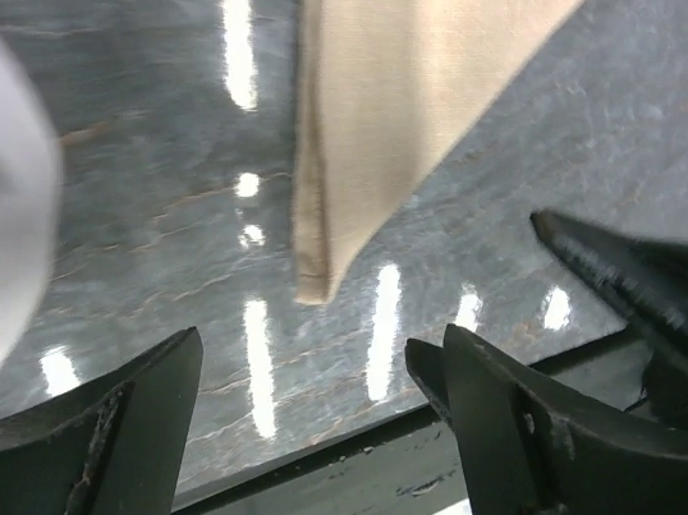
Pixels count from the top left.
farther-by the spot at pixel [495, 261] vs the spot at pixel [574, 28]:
54 mm
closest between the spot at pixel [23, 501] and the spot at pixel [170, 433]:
the spot at pixel [23, 501]
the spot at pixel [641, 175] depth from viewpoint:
283 mm
